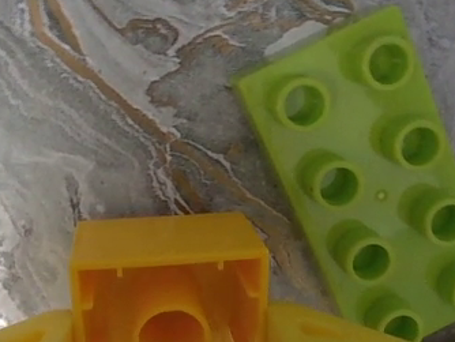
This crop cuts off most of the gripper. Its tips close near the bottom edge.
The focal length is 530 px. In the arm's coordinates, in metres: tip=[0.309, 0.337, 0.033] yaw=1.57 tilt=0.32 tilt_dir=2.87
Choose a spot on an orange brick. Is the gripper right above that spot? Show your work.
Orange brick: at (169, 307)
Where the gripper would land: (169, 331)
Offset right in the picture ≈ -0.001 m
Offset up in the picture ≈ 0.008 m
Picture right, in the arm's axes = (cos(yaw), sin(yaw)) = (cos(1.57), sin(1.57)) = (0.001, 1.000)
Picture up, in the arm's axes = (-sin(yaw), cos(yaw)) = (-1.000, 0.001)
Move = offset right × picture right + offset up × picture up = -0.001 × (0.001, 1.000) + 0.008 × (-1.000, 0.001) = (-0.008, -0.001) m
New position = tip + move = (0.309, 0.337) + (-0.008, -0.001) = (0.301, 0.336) m
Length of the move = √((-0.008)² + (-0.001)²) = 0.008 m
Lined up (within 0.02 m)? 0.008 < 0.02, so yes
